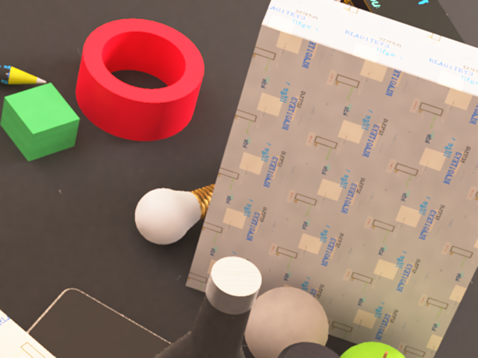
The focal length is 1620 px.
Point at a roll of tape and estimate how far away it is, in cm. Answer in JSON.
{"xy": [143, 55], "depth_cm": 149.2}
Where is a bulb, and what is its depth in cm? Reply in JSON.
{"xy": [171, 212], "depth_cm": 133.2}
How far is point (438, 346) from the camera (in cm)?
135.0
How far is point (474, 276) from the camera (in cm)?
141.4
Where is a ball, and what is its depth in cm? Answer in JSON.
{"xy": [284, 321], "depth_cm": 125.1}
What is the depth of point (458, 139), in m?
1.159
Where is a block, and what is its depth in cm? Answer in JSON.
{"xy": [39, 121], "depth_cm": 138.4}
